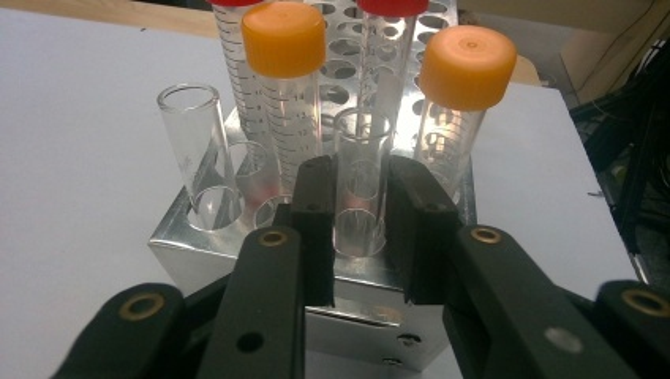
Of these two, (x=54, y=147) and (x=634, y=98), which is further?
(x=634, y=98)

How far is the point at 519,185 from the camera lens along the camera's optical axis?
0.23 m

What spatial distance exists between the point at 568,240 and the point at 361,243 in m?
0.17

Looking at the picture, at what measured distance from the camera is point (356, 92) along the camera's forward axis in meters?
0.16

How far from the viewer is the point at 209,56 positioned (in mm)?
315

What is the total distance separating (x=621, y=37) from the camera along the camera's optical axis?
4.045ft

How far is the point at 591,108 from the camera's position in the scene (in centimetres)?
115.0

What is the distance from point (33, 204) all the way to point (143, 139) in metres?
0.07

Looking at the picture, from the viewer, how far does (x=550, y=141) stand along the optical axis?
26.3 centimetres

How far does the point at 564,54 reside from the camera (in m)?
1.84

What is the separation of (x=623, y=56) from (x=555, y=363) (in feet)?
5.54

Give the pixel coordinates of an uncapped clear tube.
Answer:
(361, 130)

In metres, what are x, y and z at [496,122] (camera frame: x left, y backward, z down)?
(-0.130, -0.275, -0.054)

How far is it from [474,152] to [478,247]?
7.85 inches

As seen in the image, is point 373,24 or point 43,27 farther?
point 43,27

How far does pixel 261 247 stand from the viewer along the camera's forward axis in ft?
0.23

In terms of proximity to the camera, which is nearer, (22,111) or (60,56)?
(22,111)

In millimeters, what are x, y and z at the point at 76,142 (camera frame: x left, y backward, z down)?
(176, -233, -32)
